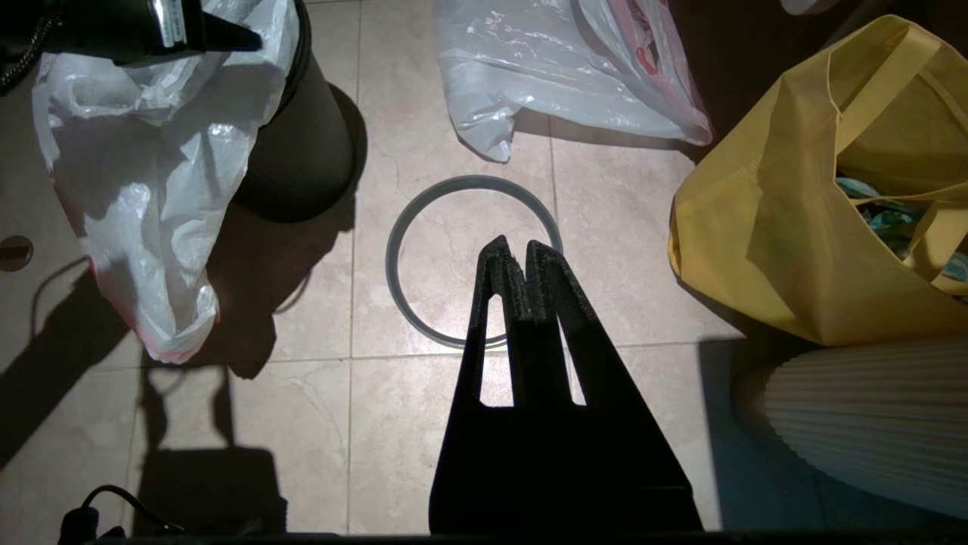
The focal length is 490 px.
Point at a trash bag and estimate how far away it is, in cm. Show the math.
Position in the image: (586, 65)
Edge pixels: (443, 83), (686, 62)
Apparent size = √((686 - 443)² + (83 - 62)²) = 244 px
Actual size ≈ 34.7 cm
Distance = focal length · actual size / apparent size = 490 · 34.7 / 244 = 69.7 cm
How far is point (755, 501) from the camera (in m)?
0.60
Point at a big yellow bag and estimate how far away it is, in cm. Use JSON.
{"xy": [777, 250], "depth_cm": 52.7}
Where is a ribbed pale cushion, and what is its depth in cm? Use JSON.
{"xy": [865, 403], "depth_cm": 39.8}
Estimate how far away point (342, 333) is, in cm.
67.4
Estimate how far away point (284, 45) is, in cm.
45.1
